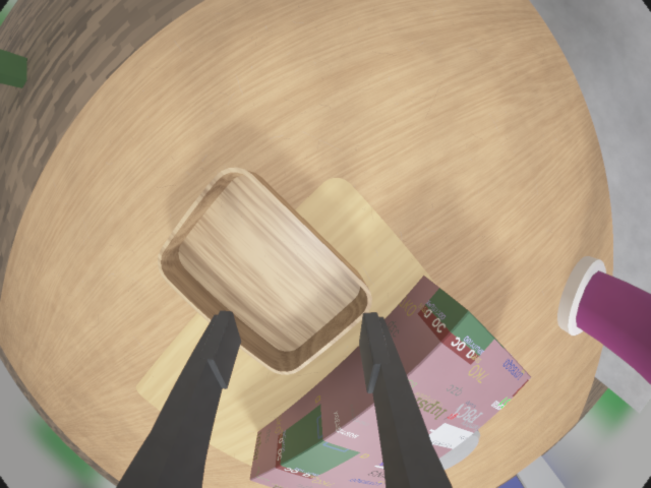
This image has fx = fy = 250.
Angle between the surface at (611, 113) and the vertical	0 degrees
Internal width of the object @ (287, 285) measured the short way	7.3 cm
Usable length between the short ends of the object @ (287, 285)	10.2 cm
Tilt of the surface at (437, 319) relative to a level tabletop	90 degrees
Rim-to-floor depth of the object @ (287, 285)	2.2 cm
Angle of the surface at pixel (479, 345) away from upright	90 degrees
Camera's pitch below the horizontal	78 degrees
